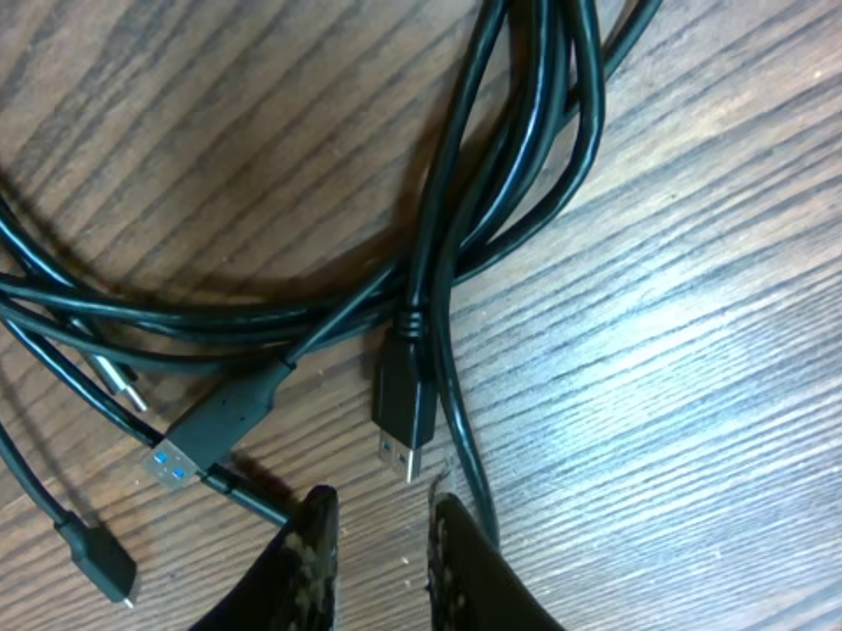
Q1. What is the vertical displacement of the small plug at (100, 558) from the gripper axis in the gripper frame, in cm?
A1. down 7.3 cm

